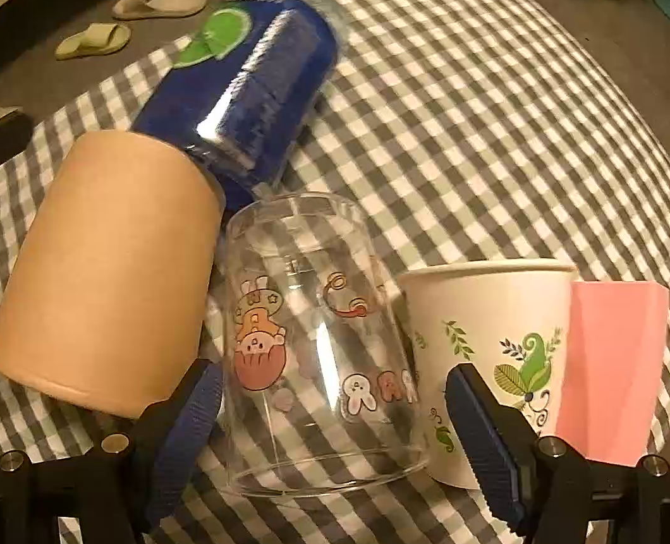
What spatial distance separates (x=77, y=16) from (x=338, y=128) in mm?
1269

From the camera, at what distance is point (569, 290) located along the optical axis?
0.392 ft

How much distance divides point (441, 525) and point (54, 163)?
28.6 cm

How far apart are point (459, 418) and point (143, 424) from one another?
0.079 m

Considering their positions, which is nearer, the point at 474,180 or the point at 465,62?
the point at 474,180

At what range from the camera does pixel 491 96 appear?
0.210m

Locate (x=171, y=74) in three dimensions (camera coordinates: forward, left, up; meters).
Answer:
(0.130, 0.065, 0.078)

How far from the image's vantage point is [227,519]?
0.483 ft

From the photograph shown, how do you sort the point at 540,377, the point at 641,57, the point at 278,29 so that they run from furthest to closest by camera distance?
the point at 641,57, the point at 278,29, the point at 540,377

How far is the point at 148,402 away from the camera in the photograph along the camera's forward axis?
0.316 ft

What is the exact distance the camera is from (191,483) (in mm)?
150

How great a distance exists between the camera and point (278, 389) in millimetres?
102

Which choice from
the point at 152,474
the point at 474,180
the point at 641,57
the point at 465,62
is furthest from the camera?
the point at 641,57

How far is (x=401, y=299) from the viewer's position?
0.176 metres

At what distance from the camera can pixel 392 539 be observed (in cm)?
14.7

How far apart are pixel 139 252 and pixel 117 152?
0.035 meters

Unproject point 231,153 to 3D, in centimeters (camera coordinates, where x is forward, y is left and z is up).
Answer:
(12.9, 3.6, 4.1)

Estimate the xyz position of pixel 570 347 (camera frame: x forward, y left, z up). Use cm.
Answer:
(12.4, -8.7, -2.8)

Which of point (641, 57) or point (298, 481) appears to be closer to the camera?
point (298, 481)

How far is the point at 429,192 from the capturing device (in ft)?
0.627

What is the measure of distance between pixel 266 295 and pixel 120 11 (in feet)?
3.898

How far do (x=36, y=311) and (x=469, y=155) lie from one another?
20.8 cm

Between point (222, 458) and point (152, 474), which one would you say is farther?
point (222, 458)
